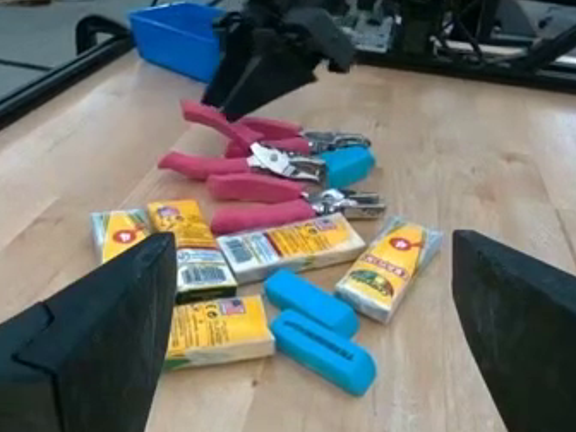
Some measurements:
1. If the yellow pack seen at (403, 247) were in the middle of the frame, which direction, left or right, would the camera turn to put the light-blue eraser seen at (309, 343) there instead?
Left.
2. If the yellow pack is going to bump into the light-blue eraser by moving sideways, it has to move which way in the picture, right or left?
Left.
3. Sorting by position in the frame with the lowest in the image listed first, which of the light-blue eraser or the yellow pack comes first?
The light-blue eraser.
